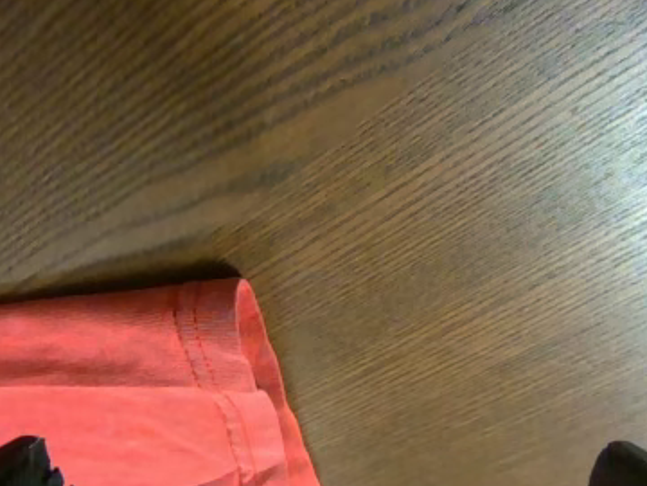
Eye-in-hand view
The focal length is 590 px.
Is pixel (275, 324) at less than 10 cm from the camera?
no
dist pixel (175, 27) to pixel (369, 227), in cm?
7.4
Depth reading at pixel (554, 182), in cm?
16.3
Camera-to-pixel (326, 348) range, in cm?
19.4
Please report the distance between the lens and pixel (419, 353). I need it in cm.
19.5
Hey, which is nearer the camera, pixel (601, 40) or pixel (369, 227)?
pixel (601, 40)
